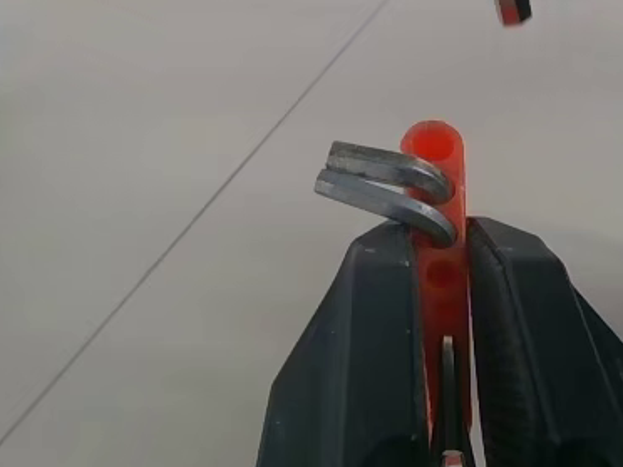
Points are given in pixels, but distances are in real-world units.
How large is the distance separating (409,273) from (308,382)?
17 mm

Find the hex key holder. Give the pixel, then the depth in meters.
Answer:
(454,208), 0.090 meters

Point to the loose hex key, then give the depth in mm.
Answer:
(392, 168), 90 mm

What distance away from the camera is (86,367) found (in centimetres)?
29.5

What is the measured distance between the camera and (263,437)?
6.4 centimetres

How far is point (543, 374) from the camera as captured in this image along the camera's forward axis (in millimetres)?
62

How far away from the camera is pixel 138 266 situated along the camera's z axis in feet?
1.106

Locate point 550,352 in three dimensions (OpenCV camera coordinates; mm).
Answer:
(24, 12, 64)

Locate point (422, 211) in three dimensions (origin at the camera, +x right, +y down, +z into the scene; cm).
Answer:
(1.5, -0.3, 8.6)

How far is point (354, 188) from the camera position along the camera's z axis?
0.091 m

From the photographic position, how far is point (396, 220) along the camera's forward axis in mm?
89

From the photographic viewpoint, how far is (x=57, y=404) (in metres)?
0.283

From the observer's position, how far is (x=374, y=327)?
6.8 cm

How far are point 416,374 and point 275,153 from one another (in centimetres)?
33.9
